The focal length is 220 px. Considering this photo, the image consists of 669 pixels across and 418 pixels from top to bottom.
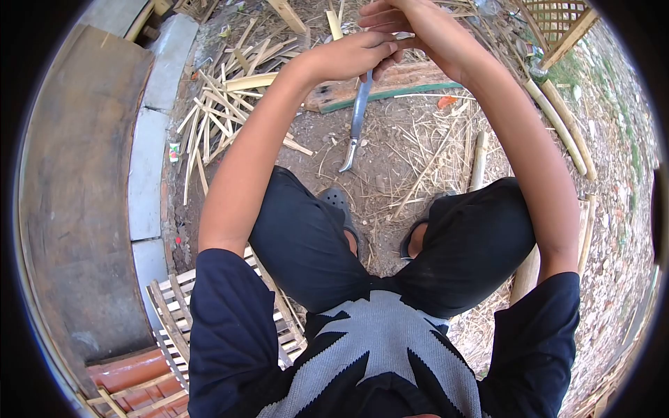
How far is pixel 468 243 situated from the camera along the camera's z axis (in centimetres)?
28.0

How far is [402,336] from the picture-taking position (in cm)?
26.9

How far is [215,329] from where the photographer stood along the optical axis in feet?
0.546

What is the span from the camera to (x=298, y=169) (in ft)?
2.512

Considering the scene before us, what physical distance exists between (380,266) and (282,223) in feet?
1.671

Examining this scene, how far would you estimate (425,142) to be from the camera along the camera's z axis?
683 millimetres

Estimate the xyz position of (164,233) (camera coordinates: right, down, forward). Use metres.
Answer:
(-0.873, 0.085, 0.799)

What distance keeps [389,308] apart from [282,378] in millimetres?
218

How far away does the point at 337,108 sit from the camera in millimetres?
712

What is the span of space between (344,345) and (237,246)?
201 millimetres

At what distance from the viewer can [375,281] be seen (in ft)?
1.610

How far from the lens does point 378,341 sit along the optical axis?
28.7 cm

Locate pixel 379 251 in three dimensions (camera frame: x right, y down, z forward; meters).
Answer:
(0.133, 0.121, 0.719)

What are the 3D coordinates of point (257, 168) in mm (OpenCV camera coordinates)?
(-90, -51, 218)

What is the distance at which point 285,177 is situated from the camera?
11.95 inches

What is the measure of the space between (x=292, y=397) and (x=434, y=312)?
318 millimetres

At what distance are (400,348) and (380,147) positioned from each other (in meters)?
0.626
